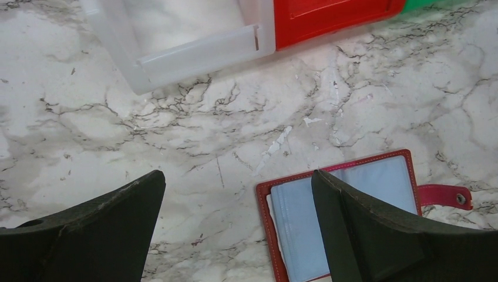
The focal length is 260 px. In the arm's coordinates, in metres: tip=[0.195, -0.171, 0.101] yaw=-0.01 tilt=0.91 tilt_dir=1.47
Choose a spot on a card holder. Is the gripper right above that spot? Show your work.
Card holder: pixel (372, 173)
Spot straight below the gripper: (231, 167)
Offset right in the image ~ 0.136 m
Offset up in the image ~ -0.007 m
Image right, in the arm's axes = (cos(yaw), sin(yaw)) = (cos(-0.01), sin(-0.01)) = (1.000, -0.010)
Image up, in the arm's axes = (-sin(yaw), cos(yaw)) = (0.010, 1.000)
Move = offset right * image right + offset up * image up = 0.136 * (1.000, -0.010) + (-0.007) * (0.010, 1.000) = (0.136, -0.008) m
Goal = tip + move = (0.195, -0.171) + (0.136, -0.008) = (0.331, -0.179) m
Distance to move = sqrt(0.136**2 + (-0.008)**2) = 0.136 m
Lined up (within 0.02 m)? 0.136 >= 0.02, so no
